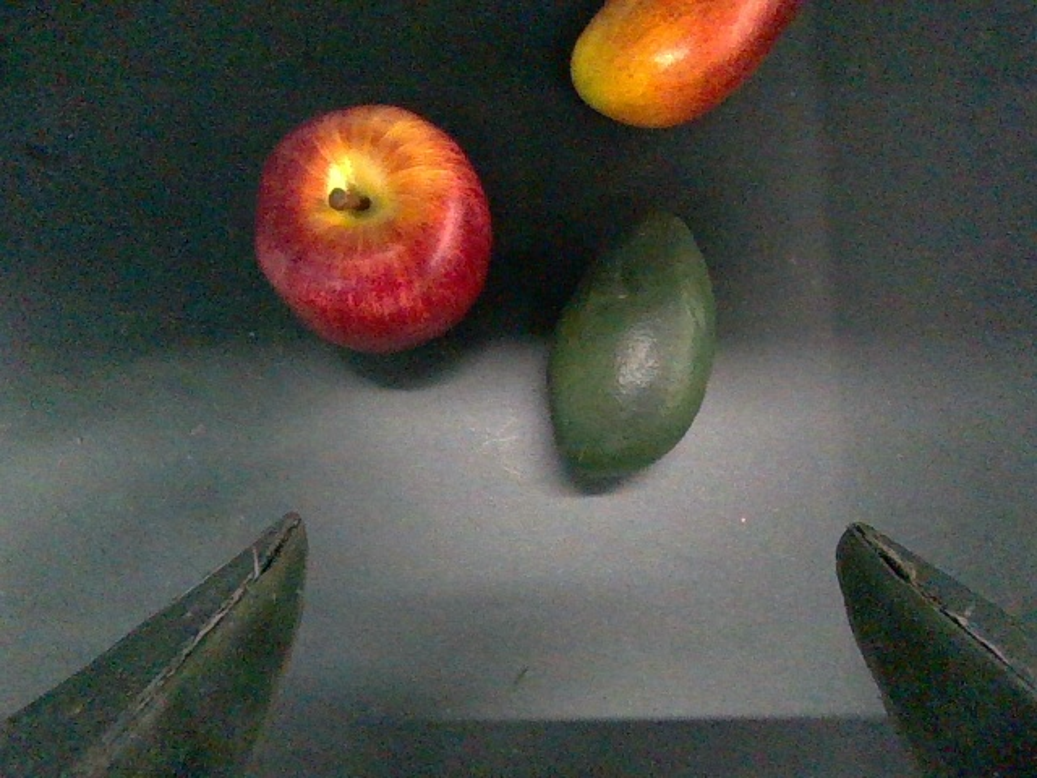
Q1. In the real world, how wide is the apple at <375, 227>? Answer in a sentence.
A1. To fit around the apple at <375, 227>, the fingers should spread 7.4 cm.

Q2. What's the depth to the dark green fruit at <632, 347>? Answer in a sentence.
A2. The dark green fruit at <632, 347> is at a depth of 20.2 cm.

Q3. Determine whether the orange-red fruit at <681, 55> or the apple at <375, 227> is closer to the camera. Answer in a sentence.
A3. Measured from the camera, the closer of the orange-red fruit at <681, 55> and the apple at <375, 227> is the apple.

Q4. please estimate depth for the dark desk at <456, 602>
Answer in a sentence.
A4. The dark desk at <456, 602> appears at a camera distance of 24.2 cm.

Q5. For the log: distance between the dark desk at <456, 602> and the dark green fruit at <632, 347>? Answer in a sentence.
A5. In the real scene, the dark desk at <456, 602> and the dark green fruit at <632, 347> are separated by 11.7 cm, point to point.

